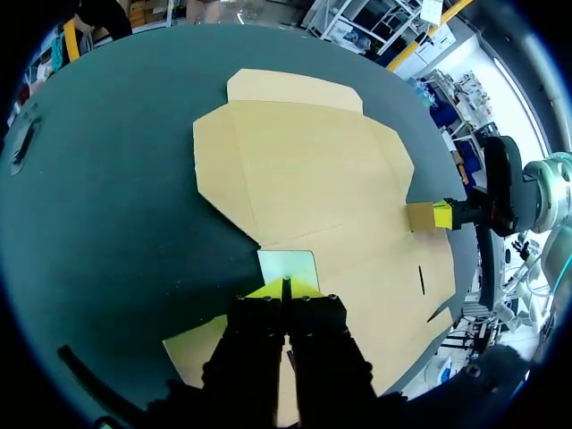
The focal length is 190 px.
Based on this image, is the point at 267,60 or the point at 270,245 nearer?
the point at 270,245

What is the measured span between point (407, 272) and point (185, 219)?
9.04 inches

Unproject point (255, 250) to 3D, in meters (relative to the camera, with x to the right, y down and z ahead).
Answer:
(-0.023, 0.029, 0.130)

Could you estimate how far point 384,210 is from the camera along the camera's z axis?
7.41 inches

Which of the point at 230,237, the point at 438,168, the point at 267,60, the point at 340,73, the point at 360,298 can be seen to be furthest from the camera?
the point at 438,168

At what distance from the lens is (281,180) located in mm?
151

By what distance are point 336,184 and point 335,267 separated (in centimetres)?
7.5

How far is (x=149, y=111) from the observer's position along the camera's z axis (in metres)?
0.124

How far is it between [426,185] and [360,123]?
16.1 centimetres

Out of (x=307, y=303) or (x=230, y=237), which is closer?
(x=307, y=303)

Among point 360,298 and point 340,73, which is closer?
point 360,298

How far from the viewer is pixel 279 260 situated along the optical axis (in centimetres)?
13.1

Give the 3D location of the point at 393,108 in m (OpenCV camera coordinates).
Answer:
(0.214, -0.203, 0.296)

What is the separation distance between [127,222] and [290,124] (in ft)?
0.543

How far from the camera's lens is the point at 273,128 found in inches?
6.38

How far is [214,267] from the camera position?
116 mm

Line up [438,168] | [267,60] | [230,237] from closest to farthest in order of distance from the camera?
[230,237]
[267,60]
[438,168]

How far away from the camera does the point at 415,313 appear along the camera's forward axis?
17.0 cm

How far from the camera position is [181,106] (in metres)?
0.138

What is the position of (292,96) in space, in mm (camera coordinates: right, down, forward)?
(6, -125, 183)

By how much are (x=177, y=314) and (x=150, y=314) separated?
21 mm

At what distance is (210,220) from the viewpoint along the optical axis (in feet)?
0.406

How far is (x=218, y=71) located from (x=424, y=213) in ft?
0.960
